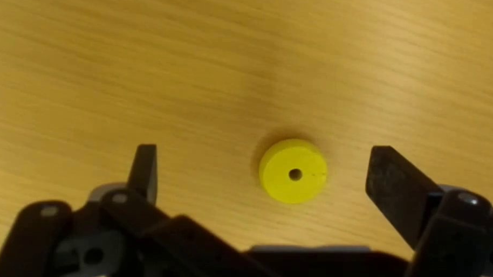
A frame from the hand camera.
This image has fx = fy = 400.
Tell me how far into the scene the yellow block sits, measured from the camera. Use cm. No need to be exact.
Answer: Approximately 22 cm
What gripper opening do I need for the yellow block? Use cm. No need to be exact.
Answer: Approximately 4 cm
